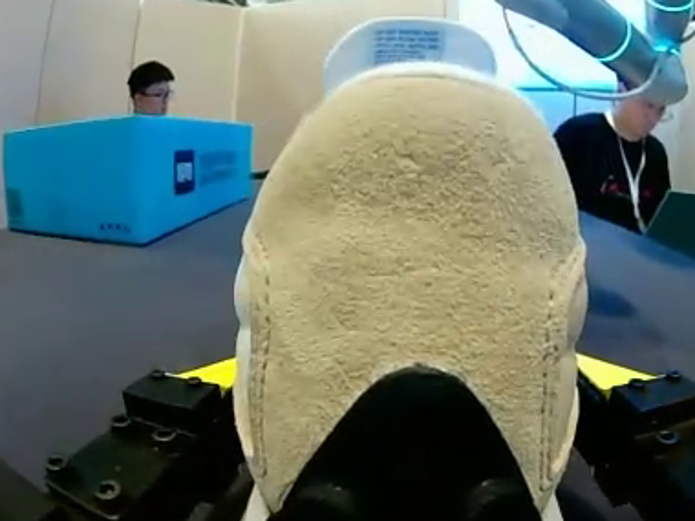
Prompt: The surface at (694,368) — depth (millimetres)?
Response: The distance from the camera to the surface at (694,368) is 146 mm.

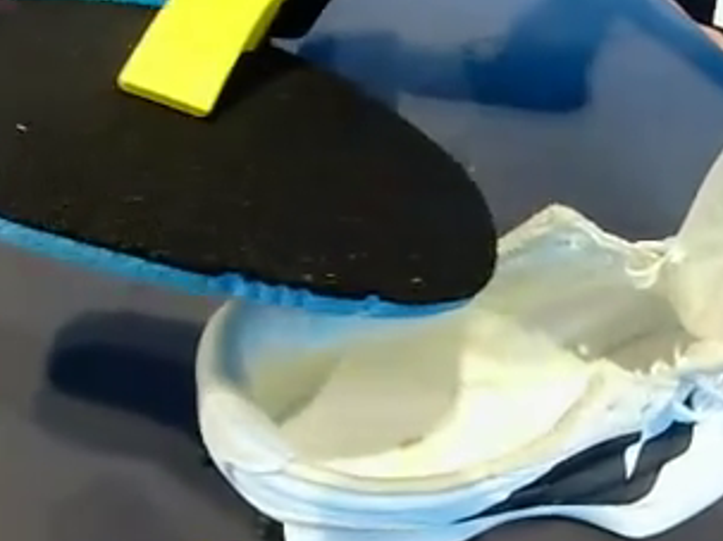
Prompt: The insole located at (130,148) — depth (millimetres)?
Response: The distance from the camera to the insole located at (130,148) is 81 mm.

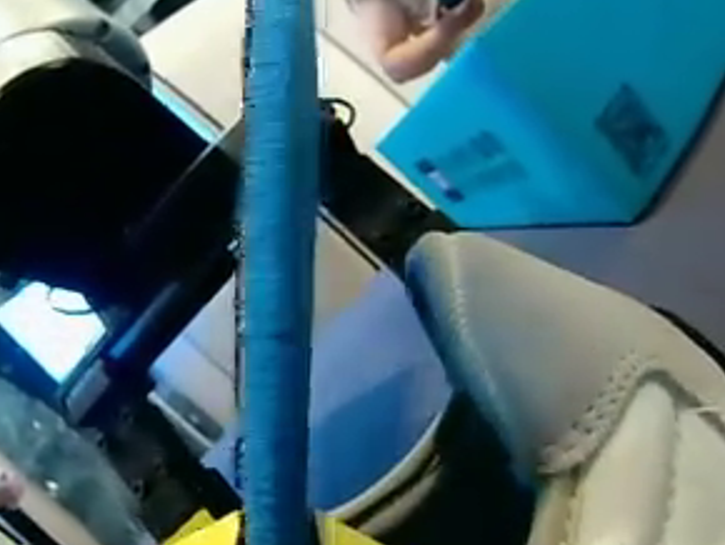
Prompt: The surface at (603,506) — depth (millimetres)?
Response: The distance from the camera to the surface at (603,506) is 59 mm.

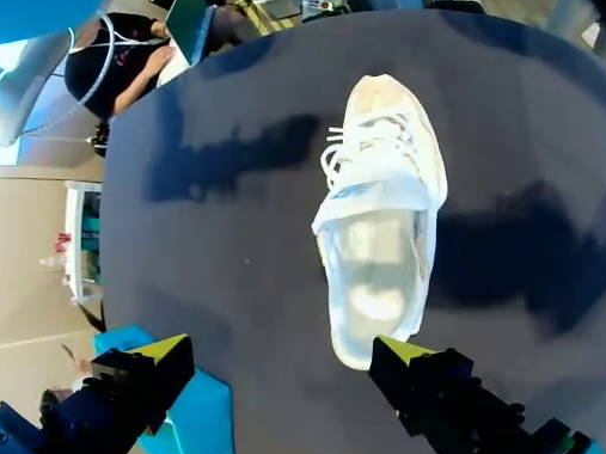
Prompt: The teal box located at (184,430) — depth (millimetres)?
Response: The distance from the camera to the teal box located at (184,430) is 271 mm.

